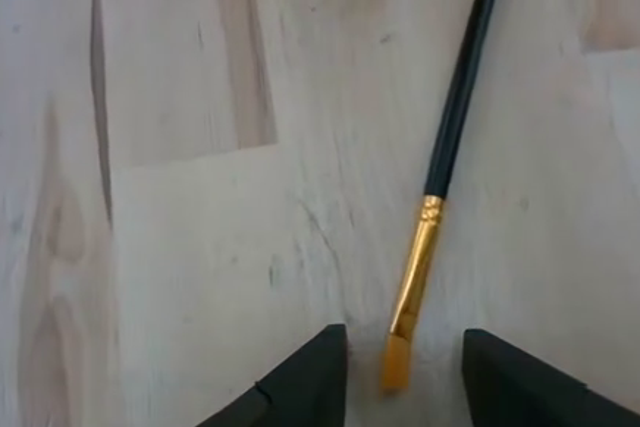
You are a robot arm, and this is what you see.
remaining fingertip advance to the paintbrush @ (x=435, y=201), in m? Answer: About 0.014 m.
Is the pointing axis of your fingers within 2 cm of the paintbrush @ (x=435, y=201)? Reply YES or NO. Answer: NO.
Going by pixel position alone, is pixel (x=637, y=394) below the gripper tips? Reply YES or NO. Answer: YES.
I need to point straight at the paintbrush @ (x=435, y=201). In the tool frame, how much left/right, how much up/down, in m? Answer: Right 0.007 m, up 0.031 m.
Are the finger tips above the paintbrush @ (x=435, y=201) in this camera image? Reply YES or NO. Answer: NO.
